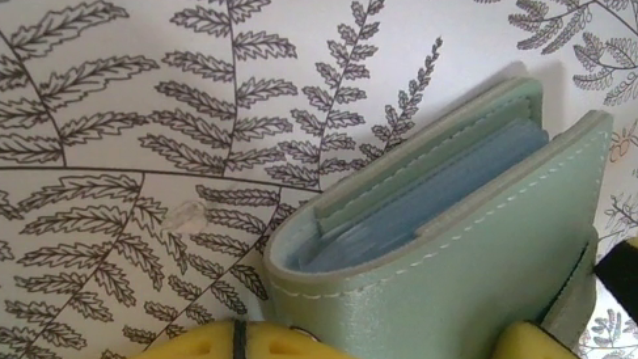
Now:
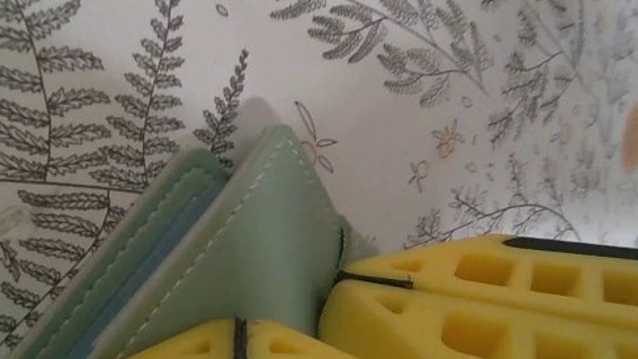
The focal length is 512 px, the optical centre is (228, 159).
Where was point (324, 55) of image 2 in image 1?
[518, 45]
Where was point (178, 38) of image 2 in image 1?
[376, 24]
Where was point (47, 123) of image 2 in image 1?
[233, 116]
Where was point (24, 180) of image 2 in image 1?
[203, 174]
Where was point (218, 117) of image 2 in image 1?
[398, 112]
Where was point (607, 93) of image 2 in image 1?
out of view
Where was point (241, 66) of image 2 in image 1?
[432, 56]
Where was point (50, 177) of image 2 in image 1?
[228, 172]
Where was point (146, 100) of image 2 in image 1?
[332, 92]
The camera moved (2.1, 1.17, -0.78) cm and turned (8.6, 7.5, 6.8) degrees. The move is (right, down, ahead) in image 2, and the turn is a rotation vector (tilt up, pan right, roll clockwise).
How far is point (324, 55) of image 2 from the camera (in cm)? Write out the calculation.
In image 1: (518, 45)
Lens distortion: small
Without the rotation = (518, 45) rotated by (-8.6, -7.5, -6.8) degrees = (420, 101)
Parallax in x = 420 - 324 = 96 px
Pixels from centre = 420 - 228 = 192 px
Depth = (focal length * move right - pixels from centre * move ahead) / parallax = (512 * 2.1 - 192 * (-0.78)) / 96 = (1075.2 - (-149.76)) / 96 = 1224.96 / 96 = 12.8 cm
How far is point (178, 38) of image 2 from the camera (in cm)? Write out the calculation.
In image 1: (376, 24)
Lens distortion: small
Without the rotation = (376, 24) rotated by (-8.6, -7.5, -6.8) degrees = (291, 94)
Parallax in x = 291 - 178 = 113 px
Pixels from centre = 291 - 228 = 63 px
Depth = (focal length * move right - pixels from centre * move ahead) / parallax = (512 * 2.1 - 63 * (-0.78)) / 113 = (1075.2 - (-49.14)) / 113 = 1124.34 / 113 = 9.9 cm
